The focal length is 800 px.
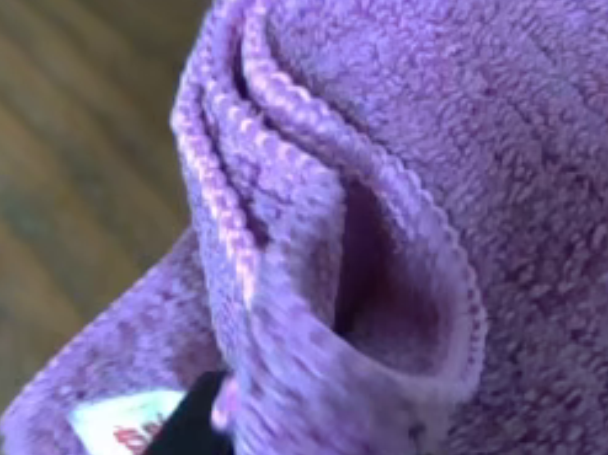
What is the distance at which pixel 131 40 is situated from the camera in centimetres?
18.4

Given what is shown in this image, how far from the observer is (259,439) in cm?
7.1

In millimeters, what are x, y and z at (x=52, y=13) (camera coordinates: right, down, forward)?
(-59, -50, 182)

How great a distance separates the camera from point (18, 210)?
0.167m

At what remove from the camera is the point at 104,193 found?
0.564ft

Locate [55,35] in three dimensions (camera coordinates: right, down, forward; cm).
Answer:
(-5.8, -4.5, 18.1)

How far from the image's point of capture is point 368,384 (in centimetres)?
6.8

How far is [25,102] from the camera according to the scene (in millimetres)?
174

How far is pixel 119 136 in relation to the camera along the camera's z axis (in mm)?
176

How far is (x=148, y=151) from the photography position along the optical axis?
0.578 feet

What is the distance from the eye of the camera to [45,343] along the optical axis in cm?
16.0

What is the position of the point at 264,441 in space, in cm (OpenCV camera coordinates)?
(-0.3, 1.8, 7.0)
